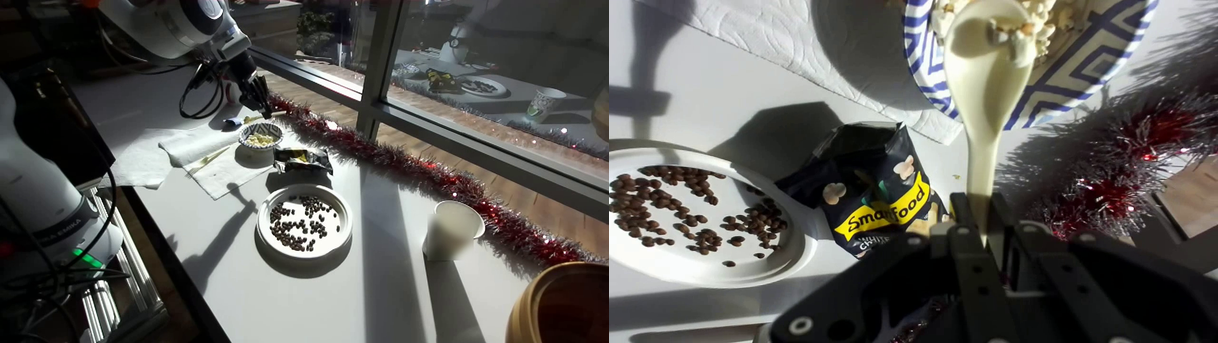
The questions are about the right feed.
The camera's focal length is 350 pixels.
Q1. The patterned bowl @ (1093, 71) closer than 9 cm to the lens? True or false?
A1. False

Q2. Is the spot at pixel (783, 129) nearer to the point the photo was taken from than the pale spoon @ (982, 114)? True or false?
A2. False

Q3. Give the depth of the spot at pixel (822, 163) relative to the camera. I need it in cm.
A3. The camera is 26.4 cm from the spot at pixel (822, 163).

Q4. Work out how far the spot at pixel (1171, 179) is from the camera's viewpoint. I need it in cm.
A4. Looks like 36.0 cm.

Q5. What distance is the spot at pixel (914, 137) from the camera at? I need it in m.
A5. Estimated at 0.309 m.

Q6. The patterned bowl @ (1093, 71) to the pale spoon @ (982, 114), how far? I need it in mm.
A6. My estimate is 115 mm.

